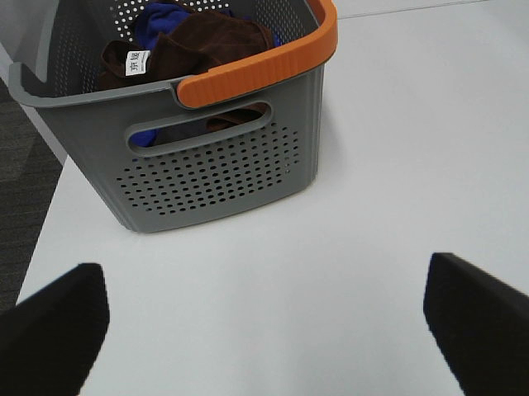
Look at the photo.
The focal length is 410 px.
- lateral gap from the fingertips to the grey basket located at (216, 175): 0.040m to the left
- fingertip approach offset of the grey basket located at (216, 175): 0.260m
